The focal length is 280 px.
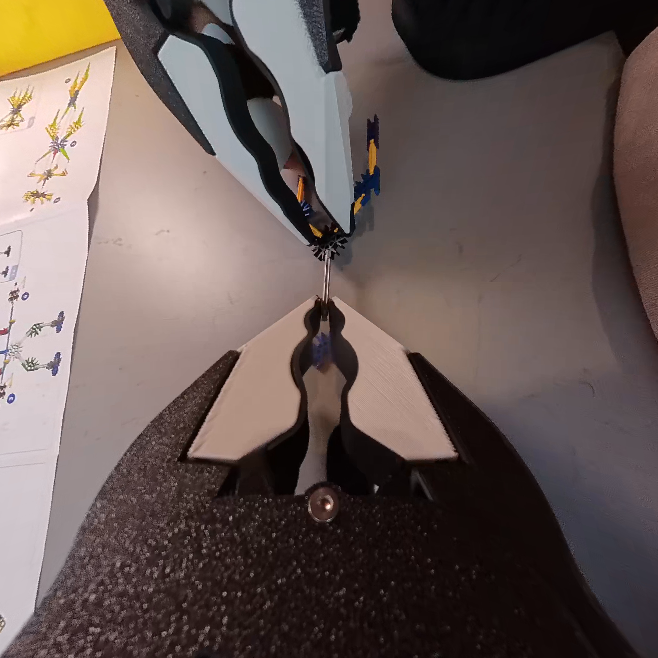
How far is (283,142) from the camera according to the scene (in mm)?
161

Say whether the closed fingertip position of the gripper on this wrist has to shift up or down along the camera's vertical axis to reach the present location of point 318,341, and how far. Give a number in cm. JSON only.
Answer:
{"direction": "down", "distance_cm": 2.2}

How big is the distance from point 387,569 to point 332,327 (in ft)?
0.34

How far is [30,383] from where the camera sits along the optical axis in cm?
19.1

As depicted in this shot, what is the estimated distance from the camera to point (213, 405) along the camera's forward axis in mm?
76

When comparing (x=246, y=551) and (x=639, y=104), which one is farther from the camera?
(x=639, y=104)

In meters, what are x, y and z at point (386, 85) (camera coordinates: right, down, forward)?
(0.041, -0.177, 0.201)

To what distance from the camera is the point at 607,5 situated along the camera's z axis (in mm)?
169

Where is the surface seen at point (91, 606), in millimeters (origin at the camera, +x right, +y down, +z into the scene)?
(-35, 41, 41)

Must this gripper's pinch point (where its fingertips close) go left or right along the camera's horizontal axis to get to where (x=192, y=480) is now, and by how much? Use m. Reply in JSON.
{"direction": "left", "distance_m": 0.029}

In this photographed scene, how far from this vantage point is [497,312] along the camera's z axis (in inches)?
5.81

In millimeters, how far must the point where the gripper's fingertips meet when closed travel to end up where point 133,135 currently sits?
242

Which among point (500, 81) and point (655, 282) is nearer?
point (655, 282)

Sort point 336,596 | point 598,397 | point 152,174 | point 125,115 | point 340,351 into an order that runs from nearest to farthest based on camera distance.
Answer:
point 336,596 → point 340,351 → point 598,397 → point 152,174 → point 125,115

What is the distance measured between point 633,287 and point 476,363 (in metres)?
0.09

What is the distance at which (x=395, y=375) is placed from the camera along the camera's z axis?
0.286 ft

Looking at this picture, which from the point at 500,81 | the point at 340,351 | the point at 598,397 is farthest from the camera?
the point at 500,81

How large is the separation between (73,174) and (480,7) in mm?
332

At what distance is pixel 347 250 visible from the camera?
0.17m

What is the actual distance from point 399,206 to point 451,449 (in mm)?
152

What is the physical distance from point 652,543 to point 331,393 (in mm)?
146

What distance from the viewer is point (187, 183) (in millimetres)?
212

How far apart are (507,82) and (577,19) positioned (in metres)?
0.05

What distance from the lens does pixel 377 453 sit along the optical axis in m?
0.07

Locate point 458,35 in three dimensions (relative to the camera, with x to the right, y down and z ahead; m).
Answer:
(0.084, -0.189, 0.178)

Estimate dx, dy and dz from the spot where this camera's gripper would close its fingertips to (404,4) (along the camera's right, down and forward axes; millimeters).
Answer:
(54, -217, 45)

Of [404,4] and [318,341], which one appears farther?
[404,4]
